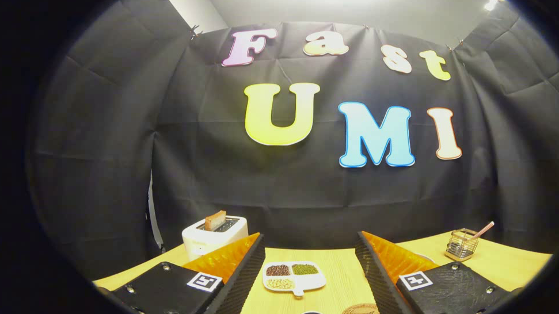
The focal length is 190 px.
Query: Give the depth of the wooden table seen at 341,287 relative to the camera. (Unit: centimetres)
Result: 30.1cm
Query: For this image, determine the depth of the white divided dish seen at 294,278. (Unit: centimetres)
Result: 36.6cm
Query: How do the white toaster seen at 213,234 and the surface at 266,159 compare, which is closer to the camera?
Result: the white toaster seen at 213,234
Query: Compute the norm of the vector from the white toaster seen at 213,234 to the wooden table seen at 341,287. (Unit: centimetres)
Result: 31.3cm
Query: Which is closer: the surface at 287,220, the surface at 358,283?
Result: the surface at 358,283
